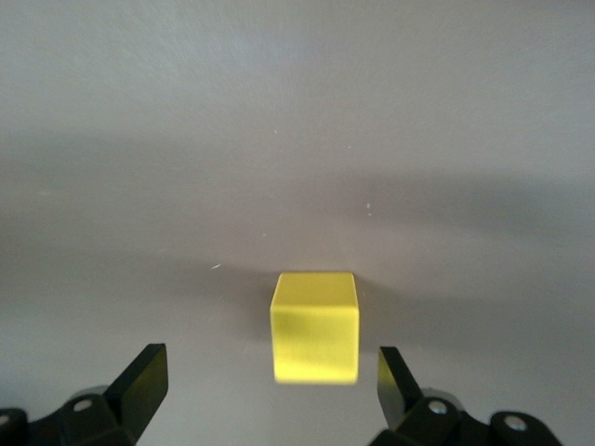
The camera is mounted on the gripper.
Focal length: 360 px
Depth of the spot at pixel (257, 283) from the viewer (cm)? approx. 25.1 centimeters
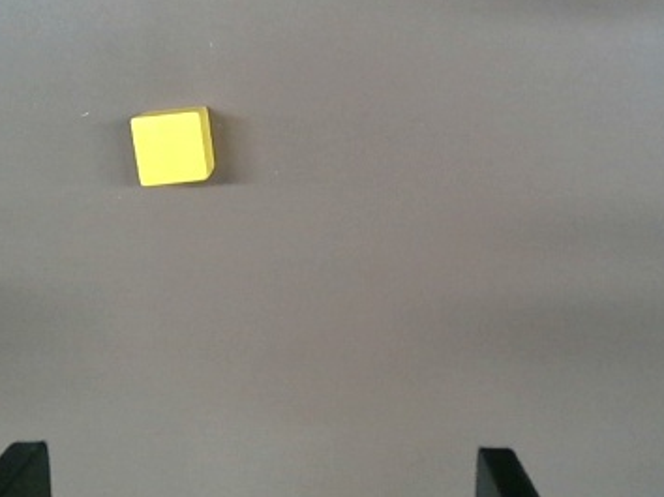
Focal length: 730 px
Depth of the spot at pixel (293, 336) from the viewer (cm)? approx. 60.1 centimeters
